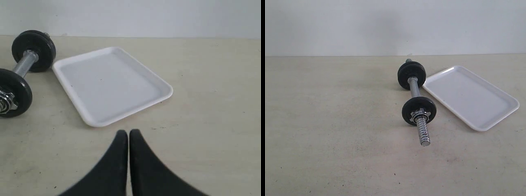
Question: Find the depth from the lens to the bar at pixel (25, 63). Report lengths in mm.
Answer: 422 millimetres

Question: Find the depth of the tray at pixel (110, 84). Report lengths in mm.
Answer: 447 millimetres

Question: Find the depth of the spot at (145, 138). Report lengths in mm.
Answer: 327 millimetres

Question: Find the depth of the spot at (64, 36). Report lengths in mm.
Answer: 662 millimetres

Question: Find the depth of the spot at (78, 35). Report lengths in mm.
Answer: 663 millimetres

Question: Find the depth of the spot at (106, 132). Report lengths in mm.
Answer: 337 millimetres

